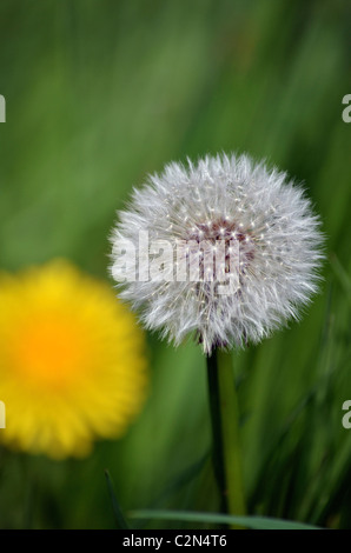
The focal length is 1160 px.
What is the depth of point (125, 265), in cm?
25.2
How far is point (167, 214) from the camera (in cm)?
25.2
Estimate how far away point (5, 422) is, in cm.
33.1
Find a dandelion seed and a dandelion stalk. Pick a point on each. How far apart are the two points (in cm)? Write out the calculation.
Dandelion seed: at (231, 221), depth ~ 25.1 cm
Dandelion stalk: at (226, 431), depth ~ 23.9 cm
Gap across the image ~ 4.4 cm
Depth gap = 25.1 - 23.9 = 1.2 cm
Straight-line distance = sqrt(gap across the image**2 + depth gap**2) = sqrt(4.4**2 + 1.2**2) = 4.6 cm
